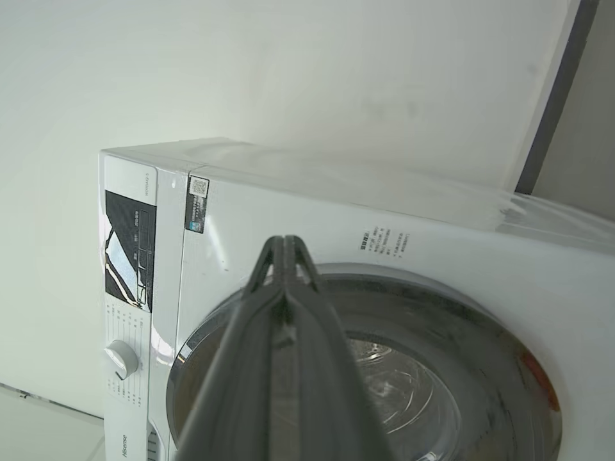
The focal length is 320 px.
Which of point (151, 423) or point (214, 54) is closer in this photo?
point (151, 423)

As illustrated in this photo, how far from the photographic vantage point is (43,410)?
1.36m

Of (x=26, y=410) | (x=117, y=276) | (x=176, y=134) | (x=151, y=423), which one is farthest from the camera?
(x=26, y=410)

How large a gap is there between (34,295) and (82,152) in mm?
688

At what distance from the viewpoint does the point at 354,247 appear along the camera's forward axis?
1.188 feet

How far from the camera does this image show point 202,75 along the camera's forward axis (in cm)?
86.9

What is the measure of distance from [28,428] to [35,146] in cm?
123.0

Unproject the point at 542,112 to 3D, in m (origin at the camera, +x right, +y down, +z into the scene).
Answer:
(0.590, -0.298, 0.842)

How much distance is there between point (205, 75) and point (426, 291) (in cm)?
83.4

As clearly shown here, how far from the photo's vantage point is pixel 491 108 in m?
0.85

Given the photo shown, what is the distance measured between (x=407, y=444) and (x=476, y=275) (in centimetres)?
32.2

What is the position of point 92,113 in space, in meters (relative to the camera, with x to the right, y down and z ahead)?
(-0.681, -0.373, 0.944)

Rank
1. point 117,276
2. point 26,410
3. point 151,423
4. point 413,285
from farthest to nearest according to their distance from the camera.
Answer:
1. point 26,410
2. point 151,423
3. point 117,276
4. point 413,285

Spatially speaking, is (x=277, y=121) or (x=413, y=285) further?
(x=277, y=121)

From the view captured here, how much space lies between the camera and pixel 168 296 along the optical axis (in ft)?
1.33

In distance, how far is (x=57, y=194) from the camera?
1052 mm

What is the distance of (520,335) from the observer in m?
0.39

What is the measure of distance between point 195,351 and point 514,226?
404mm

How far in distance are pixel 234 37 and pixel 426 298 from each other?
2.709ft

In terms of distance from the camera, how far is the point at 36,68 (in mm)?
912

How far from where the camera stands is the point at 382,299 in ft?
1.10

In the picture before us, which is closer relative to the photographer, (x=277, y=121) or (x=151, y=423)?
(x=151, y=423)

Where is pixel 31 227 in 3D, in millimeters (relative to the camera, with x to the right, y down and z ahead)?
(-1049, -11, 1109)
